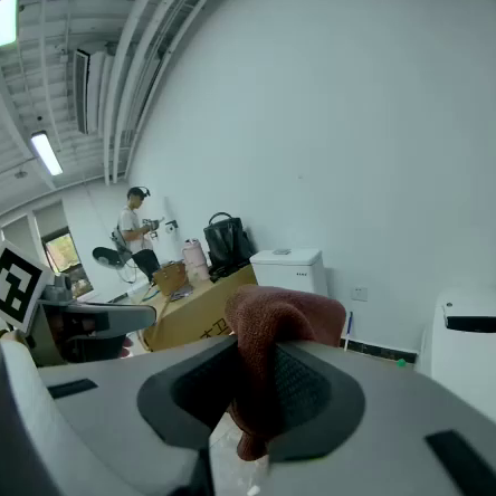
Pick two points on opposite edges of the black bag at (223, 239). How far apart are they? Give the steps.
Real size ≈ 24.0 cm
Opposite edges: (208, 243), (246, 235)
Apparent size = √((246 - 208)² + (243 - 235)²) = 39 px
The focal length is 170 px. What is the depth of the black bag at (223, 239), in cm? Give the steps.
Depth = focal length · real size / apparent size = 170 · 24.0 / 39 = 104.6 cm
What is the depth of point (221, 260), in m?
1.002
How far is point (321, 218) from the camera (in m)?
0.762
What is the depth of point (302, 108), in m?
0.618
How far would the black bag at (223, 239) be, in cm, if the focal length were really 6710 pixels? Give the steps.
Depth = focal length · real size / apparent size = 6710 · 24.0 / 39 = 4129.2 cm
